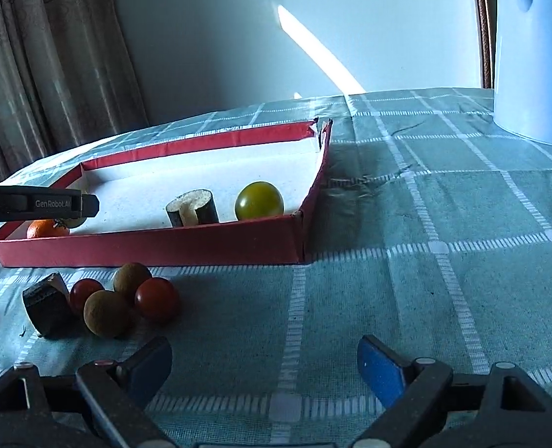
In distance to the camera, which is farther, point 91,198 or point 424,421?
point 91,198

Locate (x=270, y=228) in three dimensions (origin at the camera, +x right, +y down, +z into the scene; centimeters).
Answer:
(-0.3, 0.3, 21.5)

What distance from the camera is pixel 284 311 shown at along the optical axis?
0.633ft

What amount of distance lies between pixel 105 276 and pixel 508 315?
0.879 feet

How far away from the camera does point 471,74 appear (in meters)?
0.882

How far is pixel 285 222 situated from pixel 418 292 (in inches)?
3.33

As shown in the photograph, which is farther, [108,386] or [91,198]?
[91,198]

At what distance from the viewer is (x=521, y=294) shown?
16.5 cm

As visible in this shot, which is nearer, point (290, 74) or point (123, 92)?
point (290, 74)

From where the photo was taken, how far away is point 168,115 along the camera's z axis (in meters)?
1.354

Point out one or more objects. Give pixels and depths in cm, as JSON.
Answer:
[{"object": "tray", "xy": [152, 249], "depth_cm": 23.8}, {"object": "green checked cloth", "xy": [488, 247], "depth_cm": 20.5}, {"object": "blue kettle", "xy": [540, 51], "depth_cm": 30.2}]

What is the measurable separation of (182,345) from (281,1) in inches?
43.67

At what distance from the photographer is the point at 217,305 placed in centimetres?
20.6

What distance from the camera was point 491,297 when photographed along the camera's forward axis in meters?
0.170

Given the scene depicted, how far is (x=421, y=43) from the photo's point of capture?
2.961 ft

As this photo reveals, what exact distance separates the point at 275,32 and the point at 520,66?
0.882 meters

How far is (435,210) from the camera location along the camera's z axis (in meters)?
0.252

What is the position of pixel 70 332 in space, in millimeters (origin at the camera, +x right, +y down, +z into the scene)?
(-133, 68, 203)
